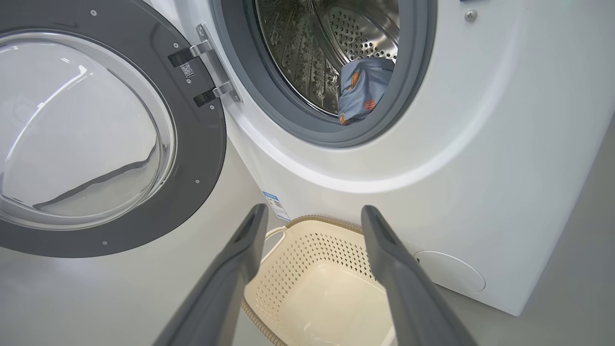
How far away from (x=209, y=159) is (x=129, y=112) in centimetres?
15.0

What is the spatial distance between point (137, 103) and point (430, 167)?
16.58 inches

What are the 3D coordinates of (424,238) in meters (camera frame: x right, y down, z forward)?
(0.167, 0.094, 0.336)

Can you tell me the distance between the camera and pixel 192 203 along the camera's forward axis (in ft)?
1.555

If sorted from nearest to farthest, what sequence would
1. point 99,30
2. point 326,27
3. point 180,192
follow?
1. point 99,30
2. point 180,192
3. point 326,27

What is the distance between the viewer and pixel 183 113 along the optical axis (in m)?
0.397

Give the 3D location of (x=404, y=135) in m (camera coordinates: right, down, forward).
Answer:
(0.114, -0.045, 0.278)

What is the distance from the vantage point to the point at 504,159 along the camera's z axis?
0.206m

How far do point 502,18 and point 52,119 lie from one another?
50.7cm

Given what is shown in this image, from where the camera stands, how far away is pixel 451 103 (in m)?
0.222

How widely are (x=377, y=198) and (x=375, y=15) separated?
16.66 inches

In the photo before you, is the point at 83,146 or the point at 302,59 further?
the point at 302,59

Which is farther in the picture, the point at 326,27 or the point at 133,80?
the point at 326,27

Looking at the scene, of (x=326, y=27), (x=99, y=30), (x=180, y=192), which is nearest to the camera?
(x=99, y=30)

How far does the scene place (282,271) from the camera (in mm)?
497

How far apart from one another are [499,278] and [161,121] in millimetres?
541

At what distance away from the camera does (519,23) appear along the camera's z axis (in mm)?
152

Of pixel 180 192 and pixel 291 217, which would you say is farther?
pixel 291 217

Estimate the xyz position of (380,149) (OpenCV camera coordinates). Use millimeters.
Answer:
(97, -31, 316)

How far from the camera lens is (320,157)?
407mm

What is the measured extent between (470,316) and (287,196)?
39.6 centimetres

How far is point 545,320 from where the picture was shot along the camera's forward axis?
0.317 m

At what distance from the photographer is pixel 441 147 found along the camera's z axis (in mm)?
251
